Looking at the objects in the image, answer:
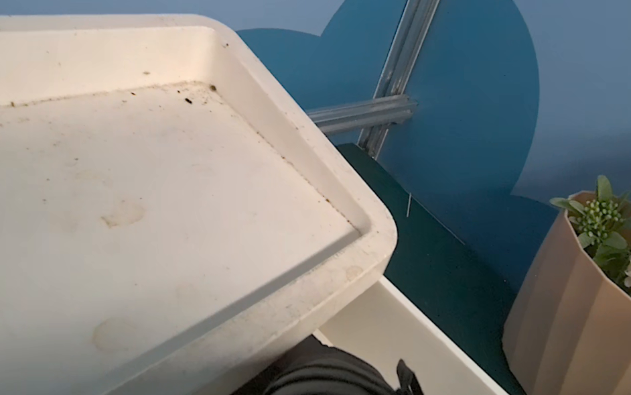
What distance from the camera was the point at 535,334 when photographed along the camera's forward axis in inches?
18.40

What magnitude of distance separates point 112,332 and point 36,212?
55 mm

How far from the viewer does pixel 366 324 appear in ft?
0.855

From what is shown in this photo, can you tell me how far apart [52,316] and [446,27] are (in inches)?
24.12

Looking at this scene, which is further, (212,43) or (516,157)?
(516,157)

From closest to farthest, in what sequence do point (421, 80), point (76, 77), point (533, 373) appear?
point (76, 77)
point (533, 373)
point (421, 80)

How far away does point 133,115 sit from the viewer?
9.45 inches

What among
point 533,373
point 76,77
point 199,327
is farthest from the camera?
point 533,373

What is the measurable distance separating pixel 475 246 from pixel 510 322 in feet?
0.659

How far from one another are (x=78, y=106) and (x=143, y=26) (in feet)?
0.164

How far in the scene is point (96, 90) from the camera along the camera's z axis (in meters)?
0.241

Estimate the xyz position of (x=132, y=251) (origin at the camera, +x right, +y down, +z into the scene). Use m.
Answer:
(-0.071, 0.019, 0.190)

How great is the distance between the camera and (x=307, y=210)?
24.5 centimetres

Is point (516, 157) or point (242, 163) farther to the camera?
point (516, 157)

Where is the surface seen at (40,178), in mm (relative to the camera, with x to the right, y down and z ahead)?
(-110, -9, 195)

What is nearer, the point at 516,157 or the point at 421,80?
the point at 516,157

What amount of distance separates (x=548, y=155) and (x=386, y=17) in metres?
0.296

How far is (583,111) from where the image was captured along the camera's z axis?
0.532 meters

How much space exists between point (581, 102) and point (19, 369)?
0.592m

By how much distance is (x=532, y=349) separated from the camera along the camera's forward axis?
47.5 cm

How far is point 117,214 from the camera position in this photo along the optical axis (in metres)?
0.197

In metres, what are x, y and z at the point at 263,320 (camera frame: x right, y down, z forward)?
(-0.019, 0.044, 0.183)

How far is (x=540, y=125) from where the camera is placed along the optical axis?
0.578 meters
